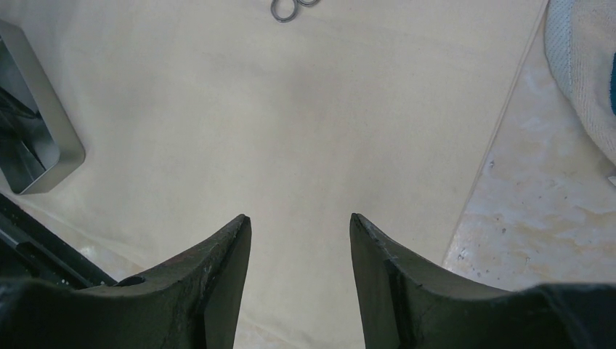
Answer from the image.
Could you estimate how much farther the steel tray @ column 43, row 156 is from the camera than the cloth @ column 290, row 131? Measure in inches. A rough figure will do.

approximately 3 inches

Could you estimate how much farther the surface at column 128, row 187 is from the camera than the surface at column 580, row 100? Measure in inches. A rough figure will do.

approximately 5 inches

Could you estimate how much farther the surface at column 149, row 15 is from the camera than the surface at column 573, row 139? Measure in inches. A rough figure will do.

approximately 3 inches

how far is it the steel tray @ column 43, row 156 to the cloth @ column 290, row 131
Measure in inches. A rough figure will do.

approximately 12 inches

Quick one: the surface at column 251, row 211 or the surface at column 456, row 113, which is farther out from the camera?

the surface at column 251, row 211

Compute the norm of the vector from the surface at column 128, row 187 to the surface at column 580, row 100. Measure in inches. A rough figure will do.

approximately 17 inches

